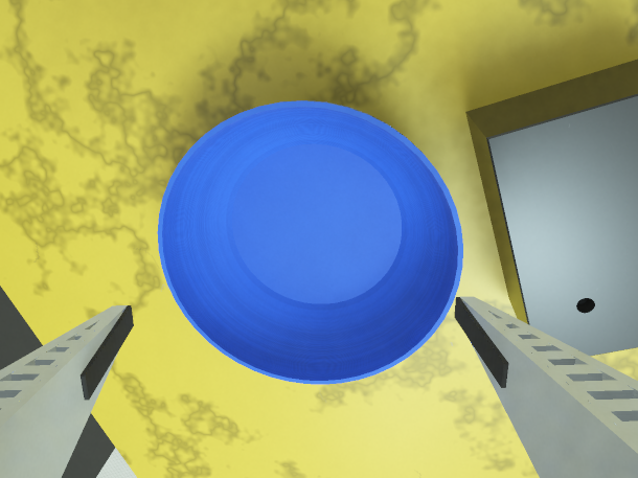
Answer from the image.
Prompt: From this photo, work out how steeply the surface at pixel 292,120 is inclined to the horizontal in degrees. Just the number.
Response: 53

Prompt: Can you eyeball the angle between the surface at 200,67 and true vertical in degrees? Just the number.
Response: 90

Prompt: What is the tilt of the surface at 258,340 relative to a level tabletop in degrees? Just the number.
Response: 62

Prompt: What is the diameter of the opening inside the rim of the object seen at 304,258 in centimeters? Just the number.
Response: 10.7

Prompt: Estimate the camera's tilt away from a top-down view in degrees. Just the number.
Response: 23

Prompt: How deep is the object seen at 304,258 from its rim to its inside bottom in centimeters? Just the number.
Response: 2.9

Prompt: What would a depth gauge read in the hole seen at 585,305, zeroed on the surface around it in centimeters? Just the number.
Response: 0.6

